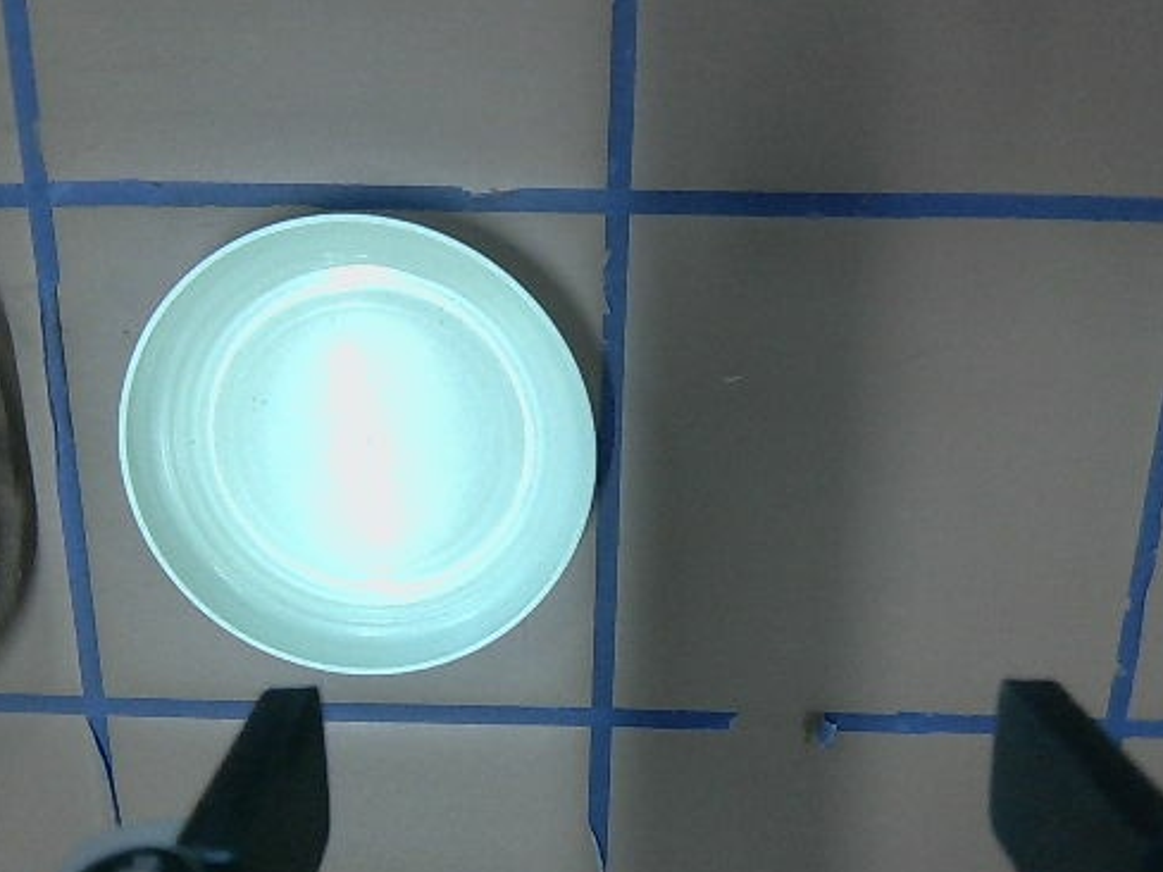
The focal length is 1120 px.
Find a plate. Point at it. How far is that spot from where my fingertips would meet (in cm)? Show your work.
Where the fingertips would meet: pixel (656, 716), depth ≈ 15.9 cm
Plate: pixel (361, 439), depth ≈ 47.6 cm
Ahead = object depth − fingertip depth = 47.6 − 15.9 = 31.7 cm
Right of the fingertips ≈ -10.3 cm
Down from the fingertips ≈ -4.1 cm
Total distance = √(ahead² + right² + down²) = √(31.7² + (-10.3)² + (-4.1)²) = 33.6 cm
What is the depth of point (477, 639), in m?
0.481
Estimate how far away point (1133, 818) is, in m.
0.111
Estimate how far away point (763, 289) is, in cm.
46.2
